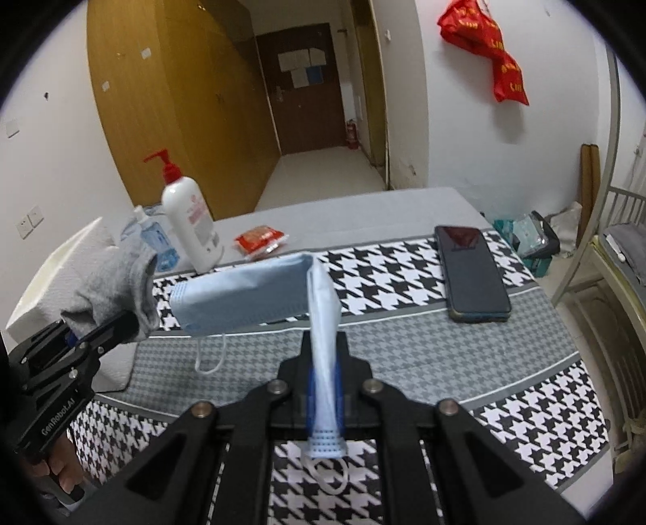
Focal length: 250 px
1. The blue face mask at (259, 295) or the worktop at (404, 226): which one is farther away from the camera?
the worktop
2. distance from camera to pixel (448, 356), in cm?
about 20.3 cm
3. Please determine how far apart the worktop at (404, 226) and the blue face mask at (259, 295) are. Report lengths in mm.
about 297 mm
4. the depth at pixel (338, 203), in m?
about 0.441 m
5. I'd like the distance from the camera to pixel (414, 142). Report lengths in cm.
about 121.3 cm
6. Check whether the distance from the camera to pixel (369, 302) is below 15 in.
yes
